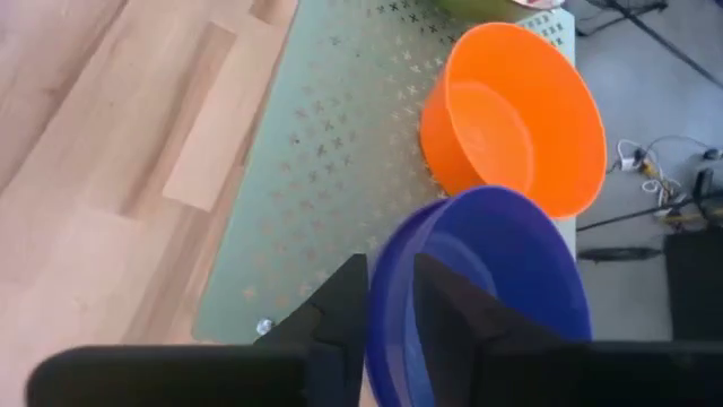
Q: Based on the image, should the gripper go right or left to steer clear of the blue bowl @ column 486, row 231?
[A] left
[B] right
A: [A]
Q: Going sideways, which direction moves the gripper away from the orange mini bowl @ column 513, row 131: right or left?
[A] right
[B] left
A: [B]
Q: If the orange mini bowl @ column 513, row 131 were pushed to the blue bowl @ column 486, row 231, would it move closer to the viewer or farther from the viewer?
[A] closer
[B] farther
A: [A]
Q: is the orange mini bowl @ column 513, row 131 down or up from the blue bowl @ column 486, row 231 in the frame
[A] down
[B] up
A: [B]
